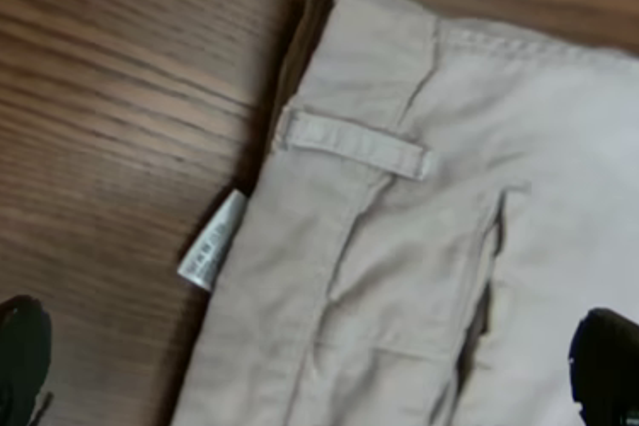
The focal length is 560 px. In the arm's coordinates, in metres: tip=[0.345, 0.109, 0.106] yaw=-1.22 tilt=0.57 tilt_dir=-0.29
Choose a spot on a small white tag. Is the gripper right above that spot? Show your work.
Small white tag: at (201, 261)
Where the gripper would land: (203, 224)
Offset right in the picture ≈ -0.001 m
Offset up in the picture ≈ -0.014 m
Picture right, in the arm's axes = (cos(yaw), sin(yaw)) = (cos(-1.22), sin(-1.22)) = (0.344, -0.939)
Picture up, in the arm's axes = (-sin(yaw), cos(yaw)) = (0.939, 0.344)
Move = offset right × picture right + offset up × picture up = -0.001 × (0.344, -0.939) + (-0.014) × (0.939, 0.344) = (-0.013, -0.004) m
Goal = tip + move = (0.345, 0.109) + (-0.013, -0.004) = (0.332, 0.105) m
Distance to move = √((-0.013)² + (-0.004)²) = 0.014 m
Lined up (within 0.02 m)? 0.014 < 0.02, so yes
